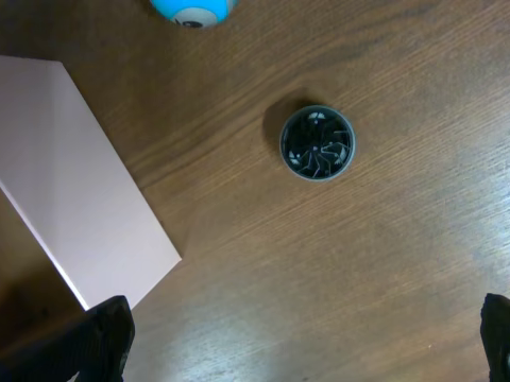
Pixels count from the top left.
How far ahead along the tool axis is the blue ball at x=190, y=15 from the TCP?
Answer: approximately 15.8 centimetres
is the blue ball at x=190, y=15 on the gripper's right side
Write 1 for yes and 0 for no.
Answer: 0
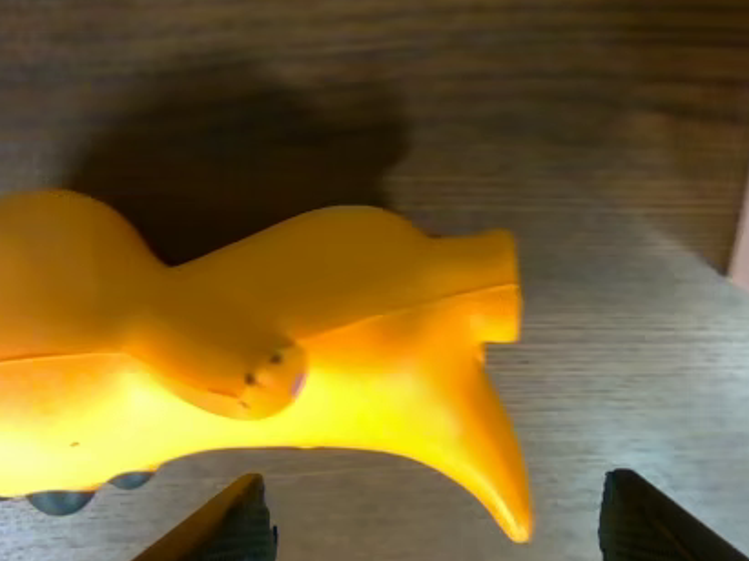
How far ahead along the tool axis is the orange toy animal at x=82, y=363 from the TCP?
Answer: approximately 2.1 centimetres
is the orange toy animal at x=82, y=363 on the gripper's right side
Write 1 for yes and 0 for no.
Answer: 0
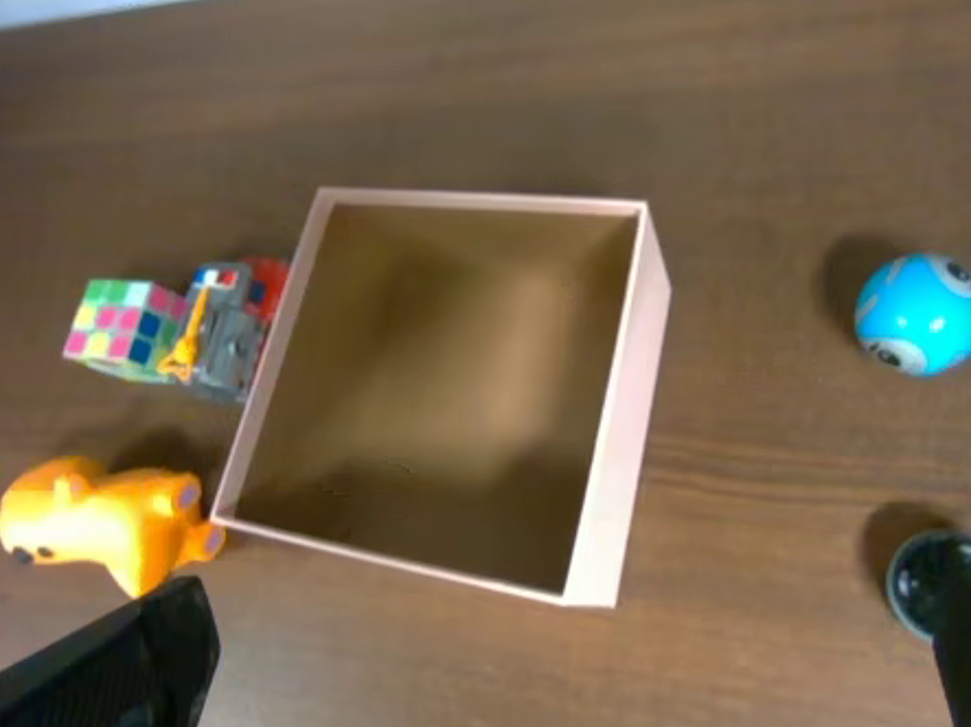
How far ahead along the tool axis is the blue ball at x=923, y=301 from the TCP?
Answer: approximately 24.3 centimetres
is the yellow toy at x=82, y=513 on the gripper's right side
Write 1 for yes and 0 for no.
Answer: 0
